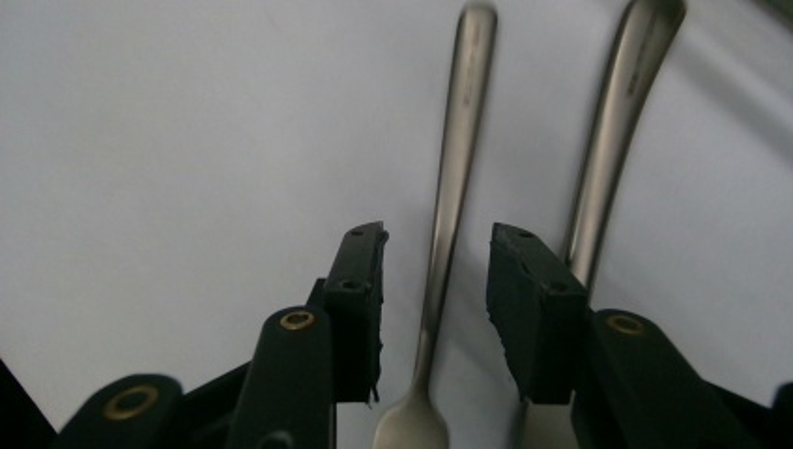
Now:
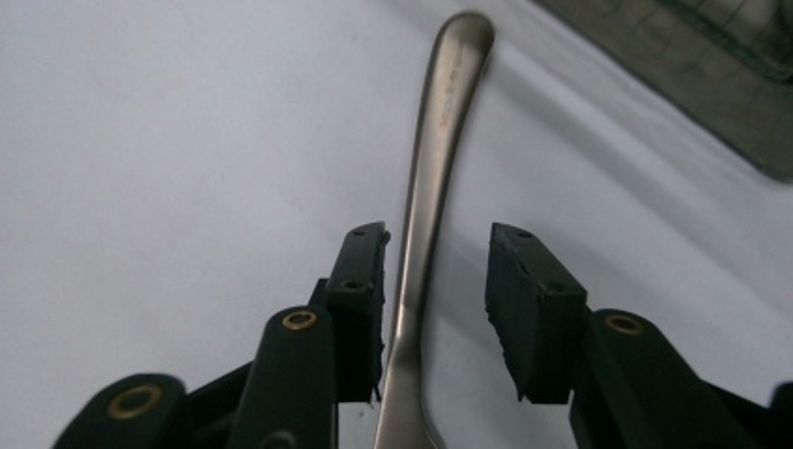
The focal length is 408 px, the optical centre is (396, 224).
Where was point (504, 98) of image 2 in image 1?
[686, 76]
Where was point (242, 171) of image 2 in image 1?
[410, 122]
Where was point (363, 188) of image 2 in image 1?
[534, 151]
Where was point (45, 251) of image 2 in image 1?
[203, 181]
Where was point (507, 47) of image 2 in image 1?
[691, 24]
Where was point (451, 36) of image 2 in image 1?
[642, 9]
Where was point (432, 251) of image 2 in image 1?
[604, 221]
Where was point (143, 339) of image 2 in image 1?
[292, 278]
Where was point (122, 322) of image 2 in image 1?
[273, 259]
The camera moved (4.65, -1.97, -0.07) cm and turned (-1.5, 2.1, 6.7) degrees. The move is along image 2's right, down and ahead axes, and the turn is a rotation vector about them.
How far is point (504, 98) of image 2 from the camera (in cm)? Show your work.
Match in image 1: (686, 76)
Lens distortion: small
Corrected for the turn = (686, 76) rotated by (1.5, -2.1, -6.7) degrees = (648, 36)
Parallax in x = 648 - 504 = 144 px
Pixels from centre = 648 - 396 = 252 px
Depth = (focal length * move right - pixels from centre * move ahead) / parallax = (408 * 4.65 - 252 * (-0.07)) / 144 = (1897.2 - (-17.64)) / 144 = 1914.84 / 144 = 13.3 cm
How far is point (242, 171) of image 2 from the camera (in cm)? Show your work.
Match in image 1: (410, 122)
Lens distortion: small
Corrected for the turn = (410, 122) rotated by (1.5, -2.1, -6.7) degrees = (382, 111)
Parallax in x = 382 - 242 = 140 px
Pixels from centre = 382 - 396 = -14 px
Depth = (focal length * move right - pixels from centre * move ahead) / parallax = (408 * 4.65 - (-14) * (-0.07)) / 140 = (1897.2 - 0.98) / 140 = 1896.22 / 140 = 13.5 cm
